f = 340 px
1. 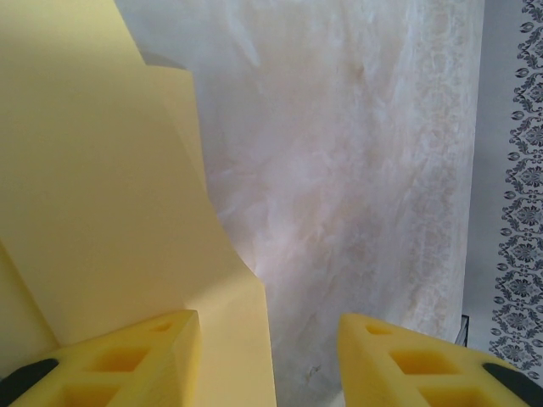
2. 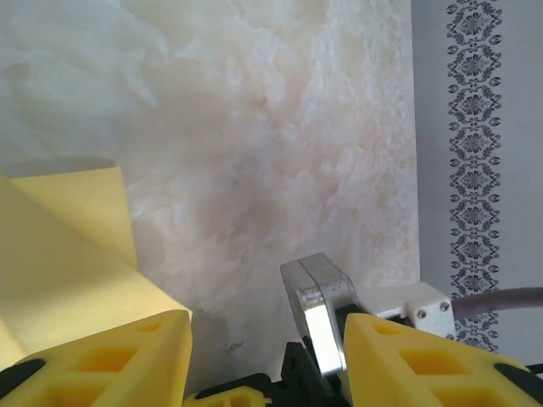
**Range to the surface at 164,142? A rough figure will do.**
16 centimeters

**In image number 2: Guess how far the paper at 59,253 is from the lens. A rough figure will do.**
12 centimeters

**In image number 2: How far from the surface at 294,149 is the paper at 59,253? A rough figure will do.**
17 centimeters

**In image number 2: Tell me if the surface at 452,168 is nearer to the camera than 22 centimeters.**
No

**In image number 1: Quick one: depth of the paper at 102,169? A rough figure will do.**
7 centimeters

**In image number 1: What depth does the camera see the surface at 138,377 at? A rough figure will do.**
6 centimeters

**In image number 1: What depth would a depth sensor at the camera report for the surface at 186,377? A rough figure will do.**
8 centimeters

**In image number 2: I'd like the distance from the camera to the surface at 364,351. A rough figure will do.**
8 centimeters

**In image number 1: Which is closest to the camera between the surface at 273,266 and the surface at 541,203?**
The surface at 273,266

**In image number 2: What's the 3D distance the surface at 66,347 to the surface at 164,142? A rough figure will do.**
11 centimeters

